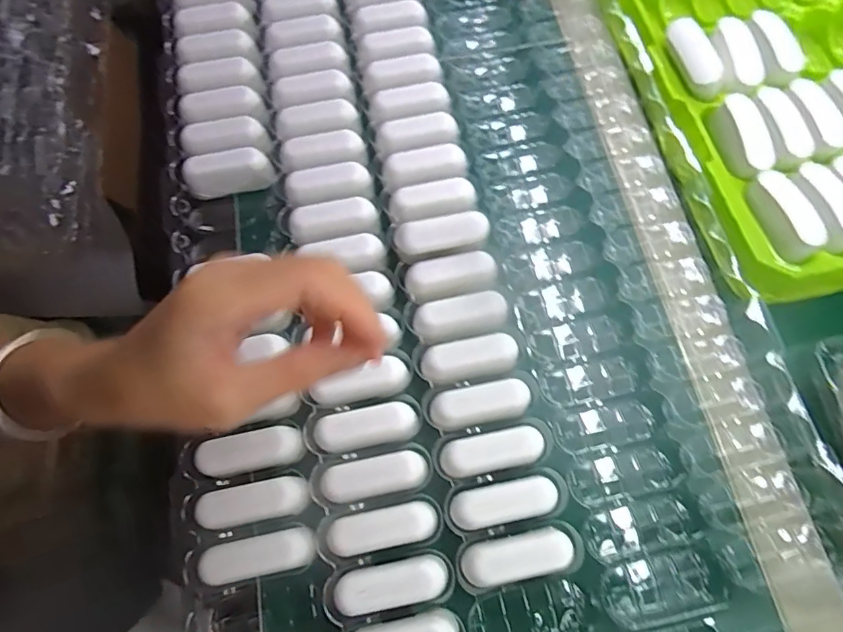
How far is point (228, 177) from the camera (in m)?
0.374
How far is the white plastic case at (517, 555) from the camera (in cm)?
29.1
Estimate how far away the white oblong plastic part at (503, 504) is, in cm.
30.2
